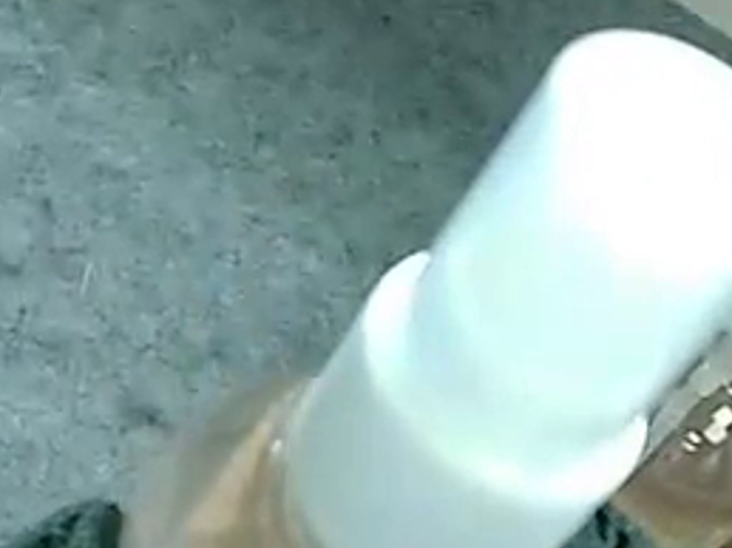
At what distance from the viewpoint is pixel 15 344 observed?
0.25 meters

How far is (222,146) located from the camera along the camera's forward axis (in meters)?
0.30

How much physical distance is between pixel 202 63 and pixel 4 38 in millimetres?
47

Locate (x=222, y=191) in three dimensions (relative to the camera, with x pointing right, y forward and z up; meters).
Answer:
(-0.033, 0.291, 0.019)

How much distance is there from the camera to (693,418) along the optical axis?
0.593ft

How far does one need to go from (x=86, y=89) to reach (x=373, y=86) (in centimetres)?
7.3

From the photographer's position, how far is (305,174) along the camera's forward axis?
0.30 meters

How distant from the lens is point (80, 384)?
25.2 cm

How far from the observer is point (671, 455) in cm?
18.4

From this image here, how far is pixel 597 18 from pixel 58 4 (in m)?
0.15

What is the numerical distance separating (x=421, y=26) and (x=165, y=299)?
11.9 centimetres

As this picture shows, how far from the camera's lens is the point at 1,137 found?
279mm

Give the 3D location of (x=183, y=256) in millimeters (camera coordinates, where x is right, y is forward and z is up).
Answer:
(-40, 278, 4)

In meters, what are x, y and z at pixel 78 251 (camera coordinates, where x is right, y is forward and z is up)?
(-0.061, 0.269, 0.005)

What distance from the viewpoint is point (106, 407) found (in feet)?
0.82

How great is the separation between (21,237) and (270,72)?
3.22 inches

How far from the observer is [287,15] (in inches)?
13.02

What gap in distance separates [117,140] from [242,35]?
50mm
